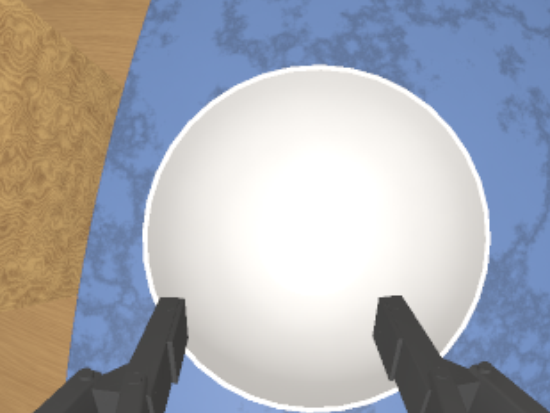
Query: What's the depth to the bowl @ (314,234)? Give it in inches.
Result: 11.4 in
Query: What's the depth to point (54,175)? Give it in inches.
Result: 30.3 in
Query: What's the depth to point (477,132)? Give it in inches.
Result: 11.4 in
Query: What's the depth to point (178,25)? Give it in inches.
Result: 12.3 in
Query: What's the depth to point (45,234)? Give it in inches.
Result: 30.5 in
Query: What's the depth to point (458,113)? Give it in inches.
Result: 11.5 in
